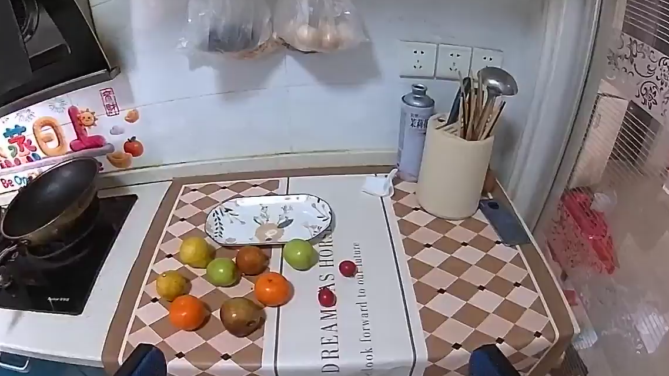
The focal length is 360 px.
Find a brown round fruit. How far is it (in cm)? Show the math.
Position in the image: (242, 316)
Edges: (222, 304), (257, 328)
Span in the image = √((257 - 222)² + (328 - 304)²) = 42 px
Actual span ≈ 6.9 cm
Distance from the camera = focal length × actual span / span in the image = 360 × 6.9 / 42 = 59.1 cm
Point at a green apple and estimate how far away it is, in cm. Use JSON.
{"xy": [301, 255], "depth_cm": 67.1}
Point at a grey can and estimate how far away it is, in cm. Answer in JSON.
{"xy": [415, 104], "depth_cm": 74.5}
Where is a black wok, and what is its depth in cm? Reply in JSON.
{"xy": [49, 205], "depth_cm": 77.2}
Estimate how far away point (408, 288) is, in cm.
64.4
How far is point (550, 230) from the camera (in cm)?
78.9
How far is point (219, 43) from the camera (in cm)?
60.2
